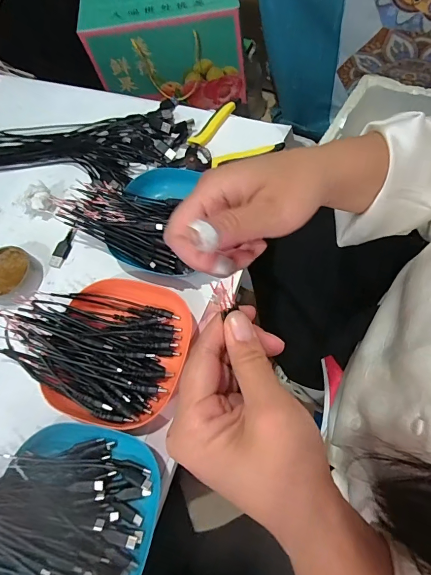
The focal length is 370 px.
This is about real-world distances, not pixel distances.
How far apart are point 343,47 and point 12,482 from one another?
0.876 meters

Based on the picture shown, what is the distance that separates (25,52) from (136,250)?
30.44 inches

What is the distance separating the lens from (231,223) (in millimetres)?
209

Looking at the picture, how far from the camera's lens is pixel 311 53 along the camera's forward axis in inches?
28.87

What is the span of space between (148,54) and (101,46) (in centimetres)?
9.1

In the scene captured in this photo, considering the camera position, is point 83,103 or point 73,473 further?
point 83,103

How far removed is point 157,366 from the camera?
1.309 ft

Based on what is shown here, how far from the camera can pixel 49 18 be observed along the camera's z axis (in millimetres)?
859

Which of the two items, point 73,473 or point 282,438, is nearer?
point 282,438

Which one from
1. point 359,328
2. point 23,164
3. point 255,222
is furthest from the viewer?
point 23,164

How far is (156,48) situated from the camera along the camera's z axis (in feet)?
2.418

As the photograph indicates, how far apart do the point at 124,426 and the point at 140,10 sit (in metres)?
0.772

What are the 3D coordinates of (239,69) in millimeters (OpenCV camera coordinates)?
(56, -498, 790)

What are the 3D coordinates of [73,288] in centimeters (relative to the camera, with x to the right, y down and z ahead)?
(-16.3, -0.3, 46.1)

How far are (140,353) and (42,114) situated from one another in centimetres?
41.0

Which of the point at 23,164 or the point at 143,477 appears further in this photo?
the point at 23,164

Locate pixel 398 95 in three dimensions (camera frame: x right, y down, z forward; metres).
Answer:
(0.401, -0.422, 0.729)

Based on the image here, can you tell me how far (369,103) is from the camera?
0.777 m

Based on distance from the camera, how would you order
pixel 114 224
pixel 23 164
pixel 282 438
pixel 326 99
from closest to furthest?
pixel 282 438 → pixel 114 224 → pixel 23 164 → pixel 326 99

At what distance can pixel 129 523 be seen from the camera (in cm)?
35.7

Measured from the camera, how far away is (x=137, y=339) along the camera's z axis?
40.5 centimetres

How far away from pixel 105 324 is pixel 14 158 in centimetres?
30.9

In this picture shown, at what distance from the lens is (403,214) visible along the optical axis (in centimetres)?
31.0
